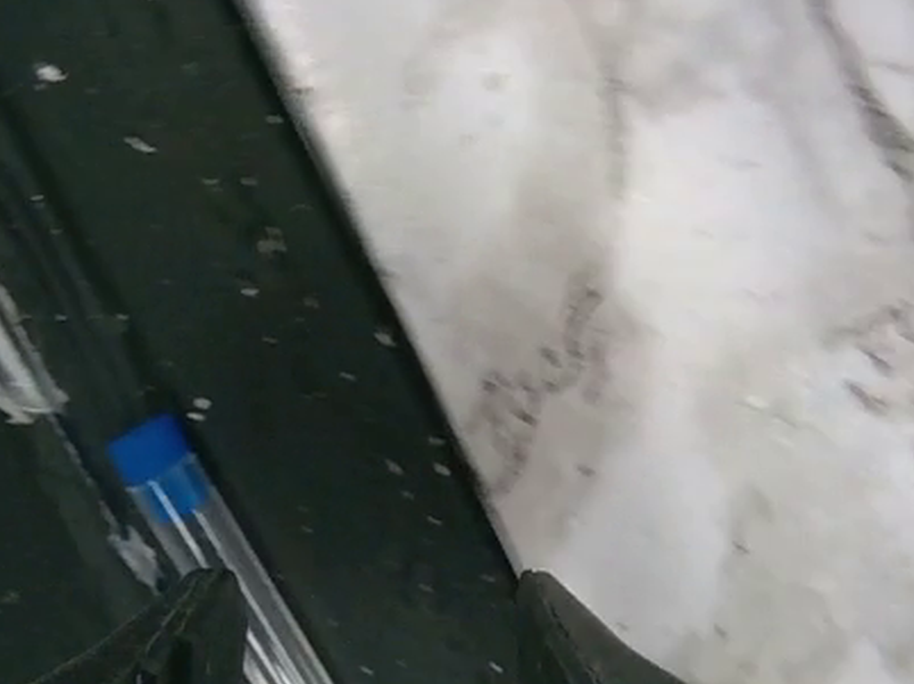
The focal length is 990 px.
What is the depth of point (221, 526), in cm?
18.0
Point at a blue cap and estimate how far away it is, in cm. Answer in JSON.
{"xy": [153, 460], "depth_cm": 17.4}
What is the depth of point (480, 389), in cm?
16.7
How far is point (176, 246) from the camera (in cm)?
16.5
